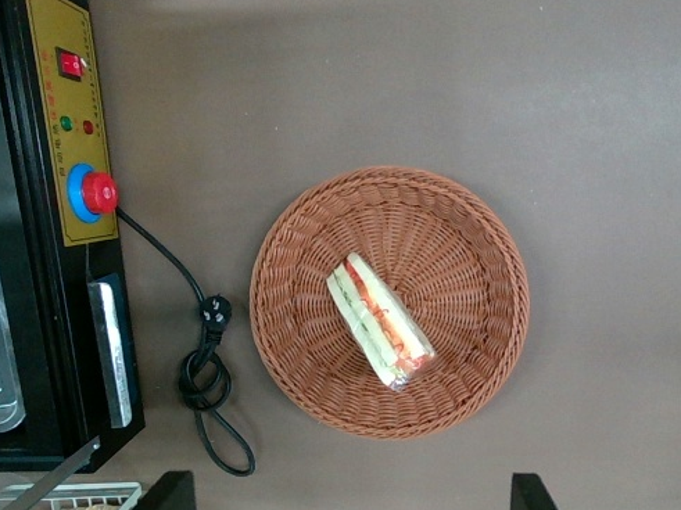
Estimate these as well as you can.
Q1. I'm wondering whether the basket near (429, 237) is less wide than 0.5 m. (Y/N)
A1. Y

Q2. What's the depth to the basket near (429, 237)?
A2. Depth: 58.3 cm.

